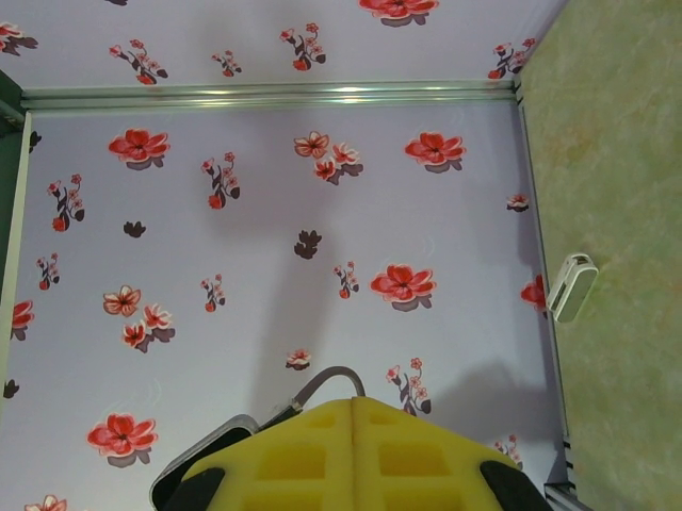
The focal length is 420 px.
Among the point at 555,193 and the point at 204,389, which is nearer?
the point at 555,193

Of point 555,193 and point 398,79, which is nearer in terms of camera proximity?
point 555,193

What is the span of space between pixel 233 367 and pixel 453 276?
430 mm

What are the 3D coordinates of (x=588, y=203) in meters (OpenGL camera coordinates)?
(0.329, 0.071, -0.554)

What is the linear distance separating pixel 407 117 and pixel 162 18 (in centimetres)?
46.1

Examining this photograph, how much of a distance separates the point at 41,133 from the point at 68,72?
0.145 meters

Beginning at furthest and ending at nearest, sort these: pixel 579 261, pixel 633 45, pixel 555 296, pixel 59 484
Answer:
pixel 59 484 > pixel 555 296 > pixel 579 261 > pixel 633 45

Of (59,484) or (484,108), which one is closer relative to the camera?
(59,484)

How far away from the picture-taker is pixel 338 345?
743 mm

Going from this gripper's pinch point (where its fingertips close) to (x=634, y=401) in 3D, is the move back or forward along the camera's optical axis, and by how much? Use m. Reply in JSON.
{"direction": "forward", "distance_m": 0.385}

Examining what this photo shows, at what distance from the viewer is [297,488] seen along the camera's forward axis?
0.061 m

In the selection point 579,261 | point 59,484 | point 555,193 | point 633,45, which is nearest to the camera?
point 633,45

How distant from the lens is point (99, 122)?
816mm

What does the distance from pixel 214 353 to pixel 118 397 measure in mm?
181

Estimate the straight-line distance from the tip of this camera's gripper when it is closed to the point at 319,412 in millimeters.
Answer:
13

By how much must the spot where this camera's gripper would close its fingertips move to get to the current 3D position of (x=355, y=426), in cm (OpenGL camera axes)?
(0.0, 0.5, 1.6)

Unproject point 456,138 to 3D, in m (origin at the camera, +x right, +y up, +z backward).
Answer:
(0.224, 0.233, -0.823)

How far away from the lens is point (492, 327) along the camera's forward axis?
751 millimetres

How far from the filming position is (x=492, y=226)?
789mm

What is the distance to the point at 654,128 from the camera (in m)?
0.435

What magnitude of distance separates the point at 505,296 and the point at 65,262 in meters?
0.818

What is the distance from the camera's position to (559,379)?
26.01 inches

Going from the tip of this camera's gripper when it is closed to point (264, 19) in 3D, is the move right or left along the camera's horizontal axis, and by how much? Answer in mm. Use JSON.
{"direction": "left", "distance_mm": 126}

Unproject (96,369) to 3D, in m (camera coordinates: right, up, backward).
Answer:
(-0.439, -0.202, -0.729)

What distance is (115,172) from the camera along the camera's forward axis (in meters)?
0.799

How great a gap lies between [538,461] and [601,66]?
2.031 ft

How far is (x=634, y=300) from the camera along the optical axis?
0.473 m
